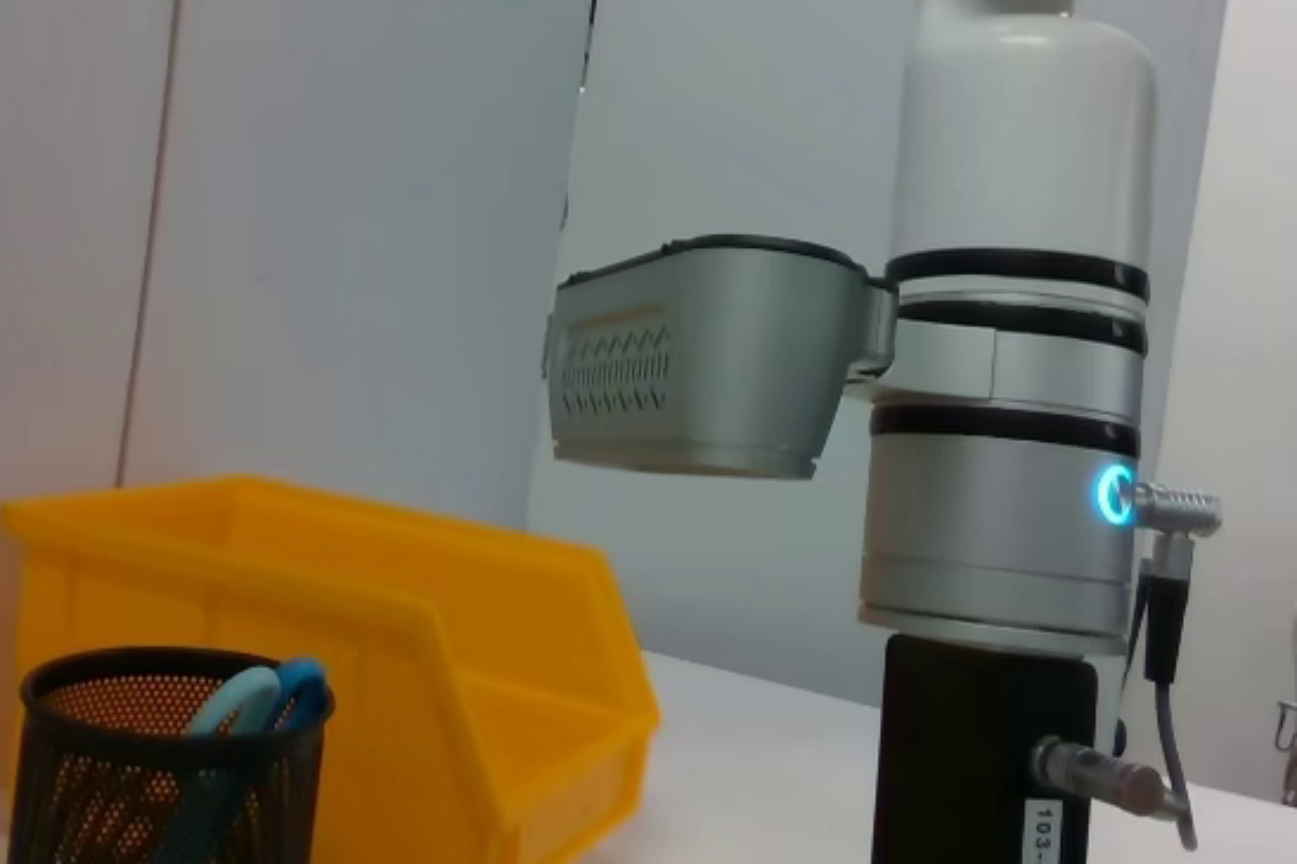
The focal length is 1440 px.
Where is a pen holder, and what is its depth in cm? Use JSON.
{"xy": [171, 784], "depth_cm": 35.7}
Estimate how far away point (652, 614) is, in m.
0.96
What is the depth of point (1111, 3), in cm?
90.4
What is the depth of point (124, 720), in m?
0.43
